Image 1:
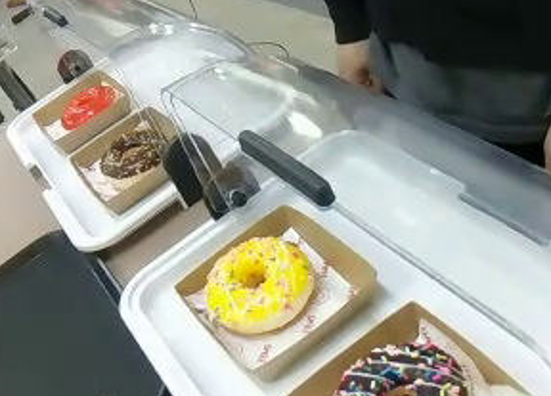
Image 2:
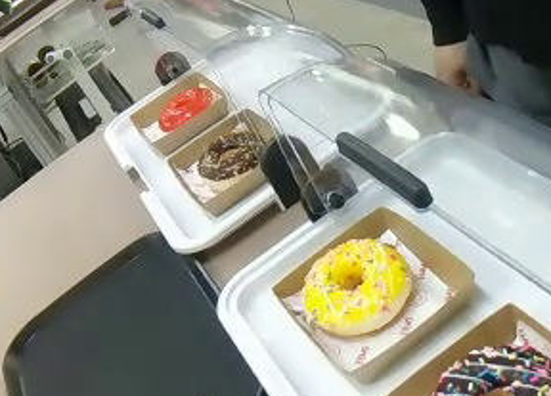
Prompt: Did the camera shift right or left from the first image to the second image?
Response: left

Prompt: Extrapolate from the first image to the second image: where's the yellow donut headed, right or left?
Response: right

